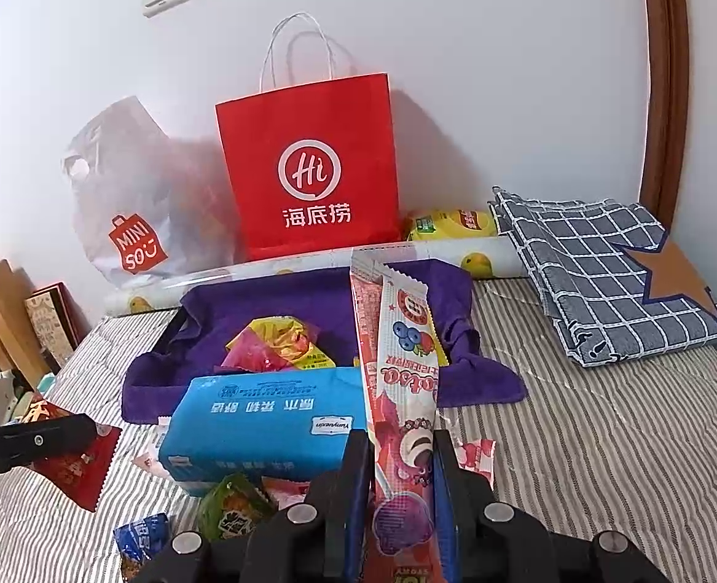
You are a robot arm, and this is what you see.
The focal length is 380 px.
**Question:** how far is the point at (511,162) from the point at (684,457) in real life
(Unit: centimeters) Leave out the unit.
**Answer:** 49.5

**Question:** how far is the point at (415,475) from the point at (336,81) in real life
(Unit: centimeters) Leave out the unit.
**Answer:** 44.3

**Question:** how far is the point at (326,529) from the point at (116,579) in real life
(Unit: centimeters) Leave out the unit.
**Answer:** 26.4

